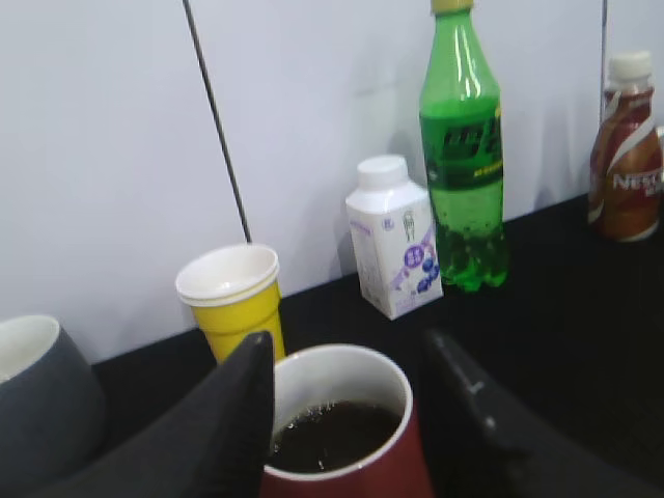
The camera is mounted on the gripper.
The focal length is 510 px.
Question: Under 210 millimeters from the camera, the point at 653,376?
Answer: No

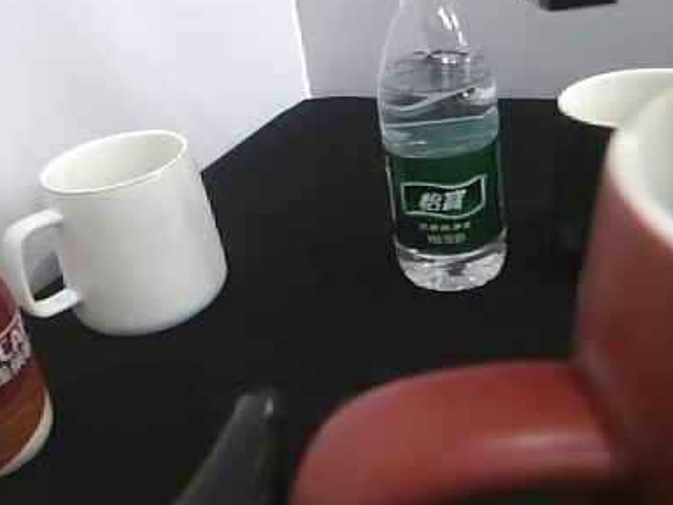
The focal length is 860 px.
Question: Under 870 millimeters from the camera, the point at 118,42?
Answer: Yes

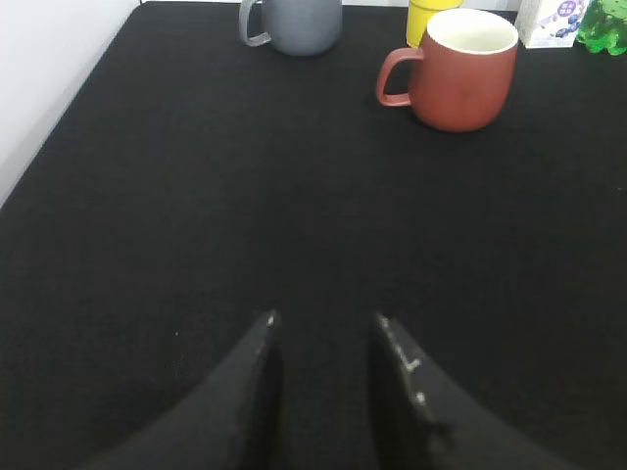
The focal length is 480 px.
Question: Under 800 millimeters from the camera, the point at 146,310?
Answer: Yes

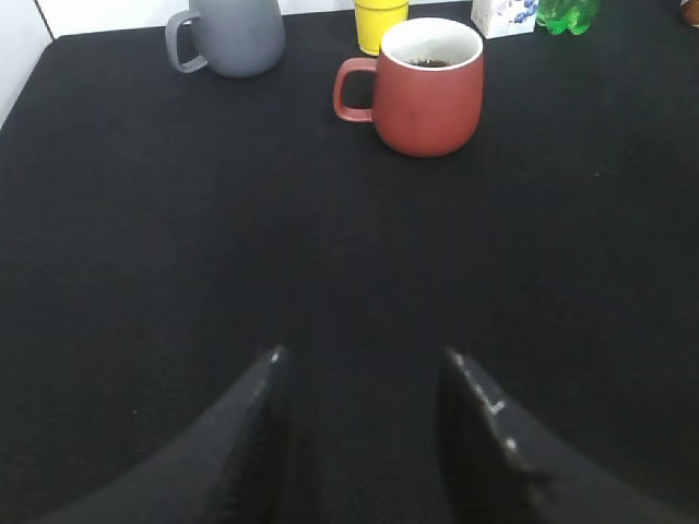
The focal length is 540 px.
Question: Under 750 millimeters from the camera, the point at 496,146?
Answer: Yes

